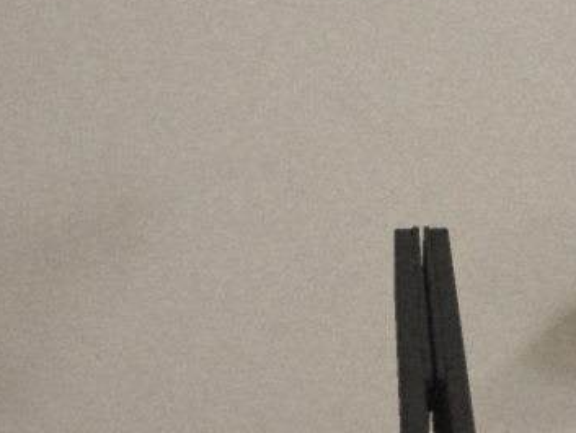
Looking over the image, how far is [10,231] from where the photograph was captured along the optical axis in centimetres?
30.1

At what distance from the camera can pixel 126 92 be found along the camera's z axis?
0.846 ft

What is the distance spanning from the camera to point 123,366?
1.140 ft

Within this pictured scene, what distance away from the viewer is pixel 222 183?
0.279m

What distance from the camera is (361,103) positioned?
0.254 meters

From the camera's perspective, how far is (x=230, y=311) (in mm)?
321

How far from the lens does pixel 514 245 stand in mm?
288
